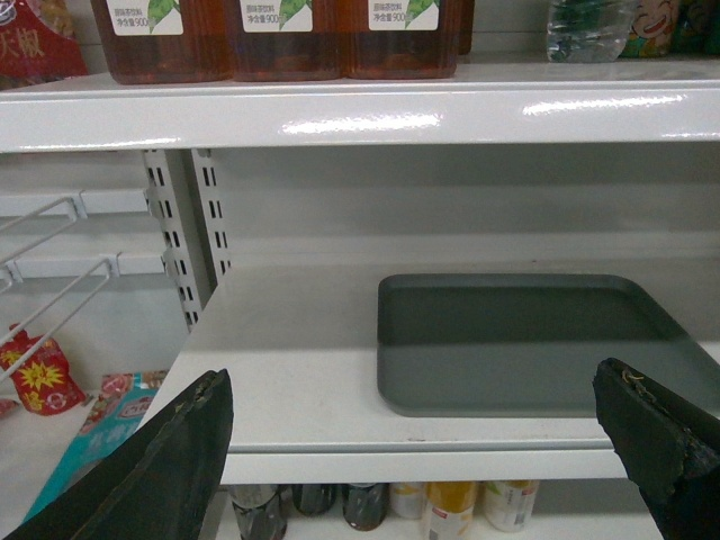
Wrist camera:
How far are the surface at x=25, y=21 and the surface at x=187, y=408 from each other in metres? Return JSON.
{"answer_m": 0.573}
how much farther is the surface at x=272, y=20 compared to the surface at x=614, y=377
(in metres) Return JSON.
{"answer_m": 0.155}
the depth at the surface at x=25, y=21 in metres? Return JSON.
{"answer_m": 0.464}
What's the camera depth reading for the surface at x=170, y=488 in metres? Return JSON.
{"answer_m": 0.077}
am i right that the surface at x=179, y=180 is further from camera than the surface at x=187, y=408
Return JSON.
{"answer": true}
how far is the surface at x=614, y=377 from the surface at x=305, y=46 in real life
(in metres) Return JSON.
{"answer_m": 0.238}
